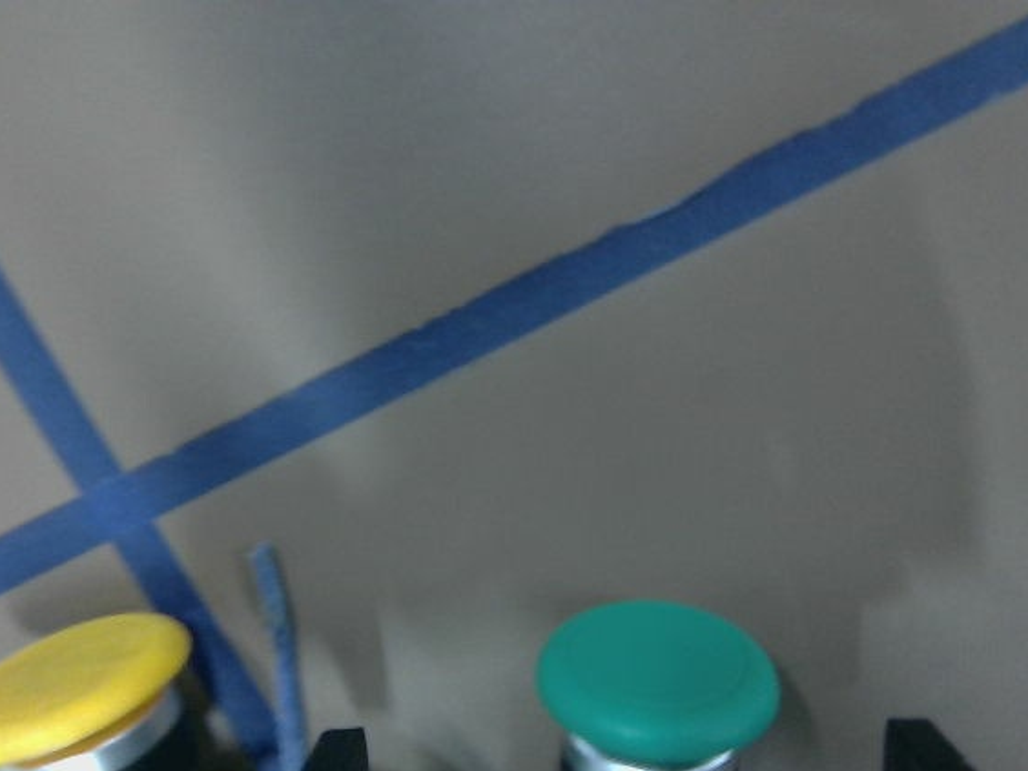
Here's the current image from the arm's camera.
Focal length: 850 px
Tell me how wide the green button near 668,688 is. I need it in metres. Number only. 0.039
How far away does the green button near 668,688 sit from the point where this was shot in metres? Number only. 0.136
